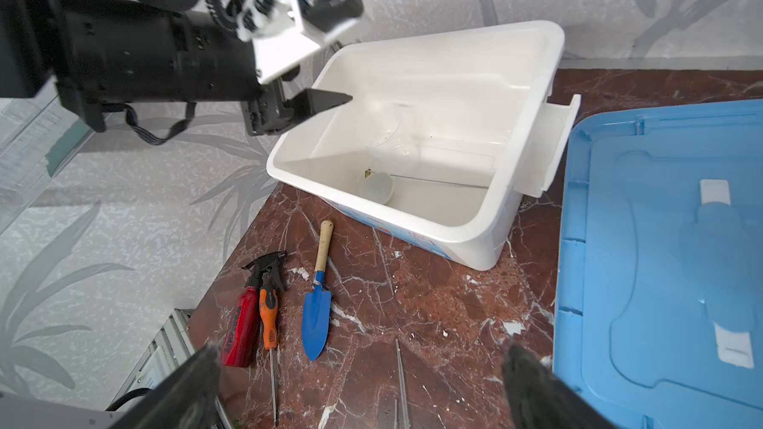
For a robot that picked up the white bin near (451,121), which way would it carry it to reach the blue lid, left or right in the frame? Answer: Right.
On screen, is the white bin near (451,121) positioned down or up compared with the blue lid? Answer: Up.
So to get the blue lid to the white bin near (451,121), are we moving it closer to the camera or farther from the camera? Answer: Farther.
